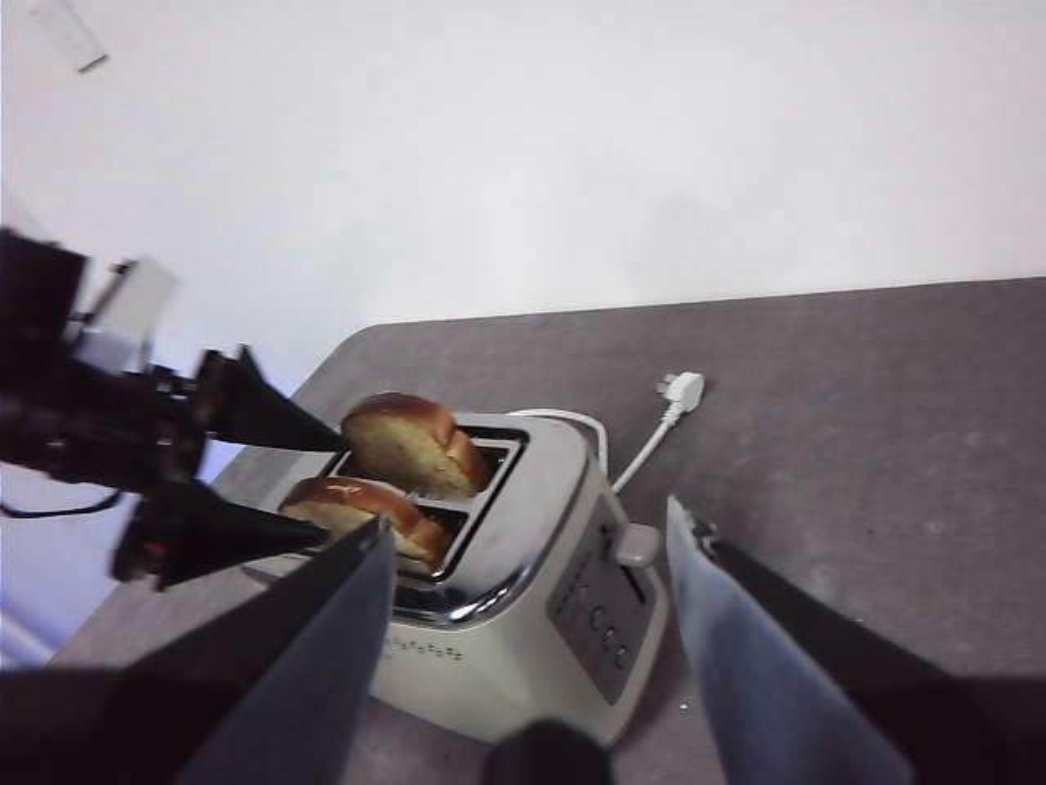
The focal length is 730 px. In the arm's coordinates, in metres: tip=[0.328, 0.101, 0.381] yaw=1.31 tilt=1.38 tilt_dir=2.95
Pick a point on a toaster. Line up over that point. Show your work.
Toaster: pixel (540, 620)
Going straight down, the gripper lands: below the picture
Offset right in the picture ≈ -0.075 m
Offset up in the picture ≈ 0.167 m
Picture right, in the arm's axes = (cos(yaw), sin(yaw)) = (cos(1.31), sin(1.31)) = (0.258, 0.966)
Picture up, in the arm's axes = (-sin(yaw), cos(yaw)) = (-0.966, 0.258)
Move = offset right × picture right + offset up × picture up = -0.075 × (0.258, 0.966) + 0.167 × (-0.966, 0.258) = (-0.181, -0.029) m
New position = tip + move = (0.328, 0.101) + (-0.181, -0.029) = (0.147, 0.072) m
Length of the move = √((-0.181)² + (-0.029)²) = 0.183 m
Lined up to begin with (within 0.02 m)? 0.183 ≥ 0.02, so no
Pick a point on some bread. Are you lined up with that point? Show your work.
Bread: pixel (409, 442)
Going straight down, the gripper lands: below the picture
Offset right in the picture ≈ -0.145 m
Offset up in the picture ≈ 0.286 m
Picture right, in the arm's axes = (cos(yaw), sin(yaw)) = (cos(1.31), sin(1.31)) = (0.258, 0.966)
Picture up, in the arm's axes = (-sin(yaw), cos(yaw)) = (-0.966, 0.258)
Move = offset right × picture right + offset up × picture up = -0.145 × (0.258, 0.966) + 0.286 × (-0.966, 0.258) = (-0.314, -0.066) m
New position = tip + move = (0.328, 0.101) + (-0.314, -0.066) = (0.014, 0.035) m
Length of the move = √((-0.314)² + (-0.066)²) = 0.321 m
Lined up (within 0.02 m)? 0.321 ≥ 0.02, so no
